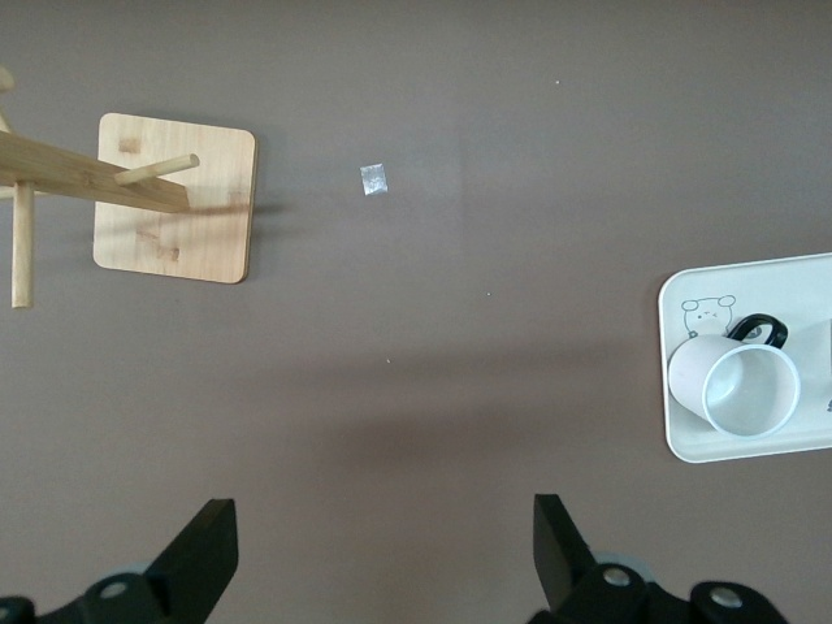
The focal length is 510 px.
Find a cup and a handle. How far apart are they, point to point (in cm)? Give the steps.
Cup: at (741, 386), depth ≈ 54.4 cm
Handle: at (752, 321), depth ≈ 53.1 cm
Difference in the image plane ≈ 7.1 cm
Depth difference = 54.4 - 53.1 = 1.3 cm
Total distance = √(difference in the image plane² + depth difference²) = √(7.1² + 1.3²) = 7.2 cm
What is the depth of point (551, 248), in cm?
54.3
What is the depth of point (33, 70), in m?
0.516
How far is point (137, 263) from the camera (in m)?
0.533
